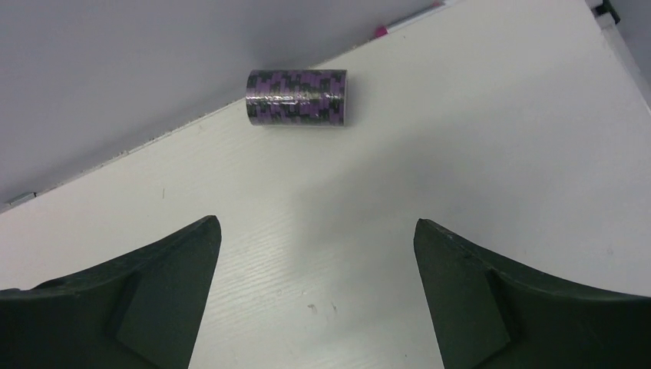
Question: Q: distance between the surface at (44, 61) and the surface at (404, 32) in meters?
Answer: 0.228 m

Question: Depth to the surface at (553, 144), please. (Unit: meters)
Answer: 0.237 m

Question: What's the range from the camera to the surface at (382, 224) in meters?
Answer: 0.245 m

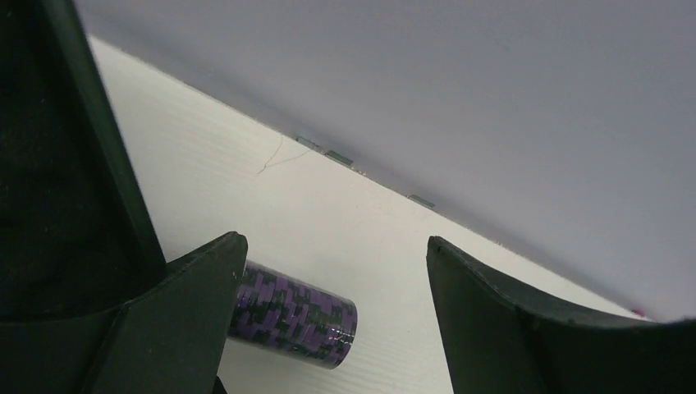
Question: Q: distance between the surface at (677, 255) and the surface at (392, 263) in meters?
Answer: 0.262 m

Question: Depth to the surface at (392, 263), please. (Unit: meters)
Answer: 0.255 m

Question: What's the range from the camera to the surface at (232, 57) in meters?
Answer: 0.208 m

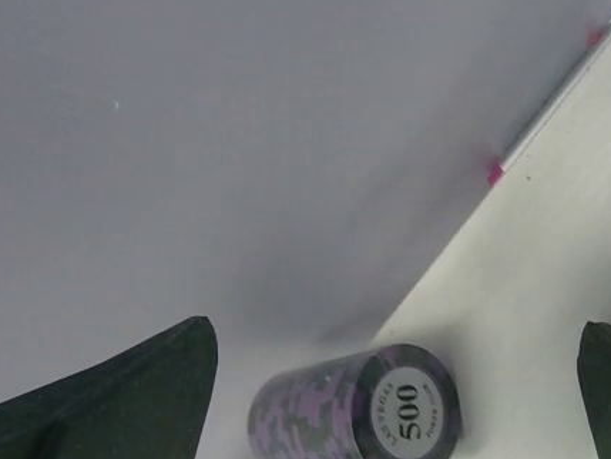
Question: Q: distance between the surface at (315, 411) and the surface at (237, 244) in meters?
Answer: 0.053 m

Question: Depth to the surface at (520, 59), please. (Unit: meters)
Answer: 0.153 m

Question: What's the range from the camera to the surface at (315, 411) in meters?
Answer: 0.178 m

